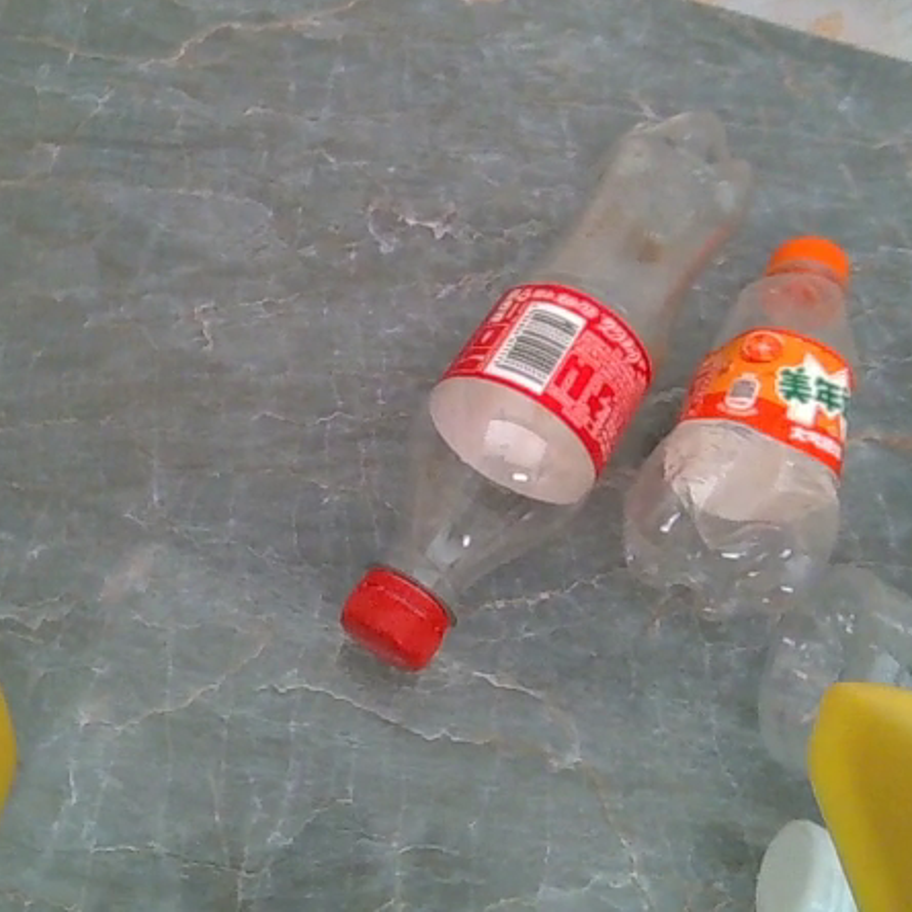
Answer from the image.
Input: Which way should you move, and how far in each direction, so you point directly at the white cap seen at <800, 880>?
A. left 10.3 centimetres, up 12.8 centimetres
B. left 10.3 centimetres, down 12.8 centimetres
C. right 10.3 centimetres, up 12.8 centimetres
D. right 10.3 centimetres, down 12.8 centimetres
Output: D. right 10.3 centimetres, down 12.8 centimetres
Input: remaining fingertip advance to the white cap seen at <800, 880>?
A. 6.9 centimetres
B. 11.2 centimetres
Output: A. 6.9 centimetres
